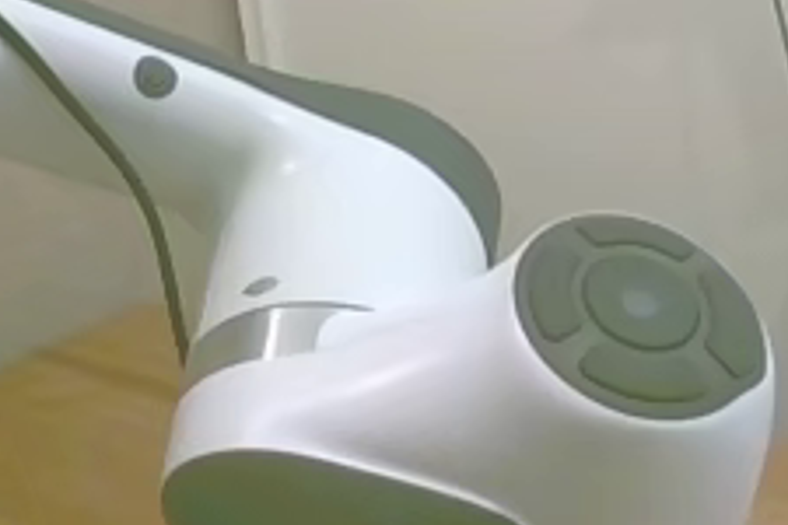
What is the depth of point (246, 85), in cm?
45.8
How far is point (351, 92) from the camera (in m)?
0.468
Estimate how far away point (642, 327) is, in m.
0.361
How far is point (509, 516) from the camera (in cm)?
37.8
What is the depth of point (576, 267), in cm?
37.1
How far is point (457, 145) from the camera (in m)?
0.471
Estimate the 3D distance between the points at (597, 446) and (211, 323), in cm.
13.0
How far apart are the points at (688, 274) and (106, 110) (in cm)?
18.6
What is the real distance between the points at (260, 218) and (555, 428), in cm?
12.8
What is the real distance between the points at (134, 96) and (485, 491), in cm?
16.4
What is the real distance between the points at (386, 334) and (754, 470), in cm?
10.8
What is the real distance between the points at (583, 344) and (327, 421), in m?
0.074
